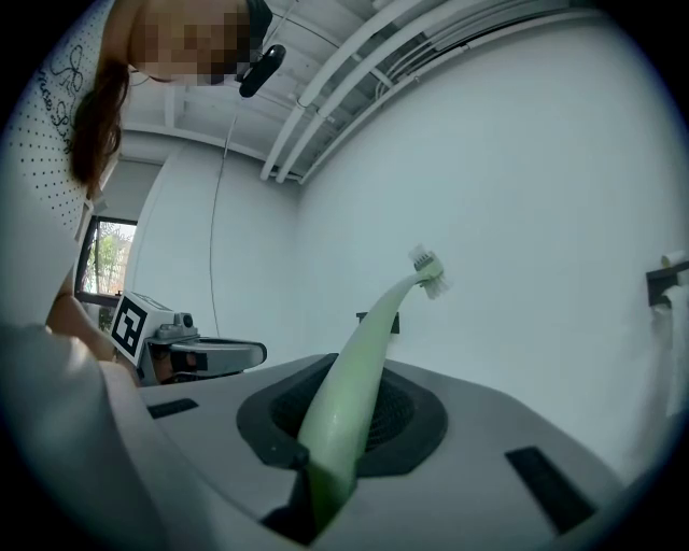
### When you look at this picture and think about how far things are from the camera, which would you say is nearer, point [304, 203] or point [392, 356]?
point [392, 356]

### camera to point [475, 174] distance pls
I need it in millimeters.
477 millimetres

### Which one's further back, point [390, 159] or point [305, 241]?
point [305, 241]

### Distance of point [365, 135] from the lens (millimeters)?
1043 millimetres

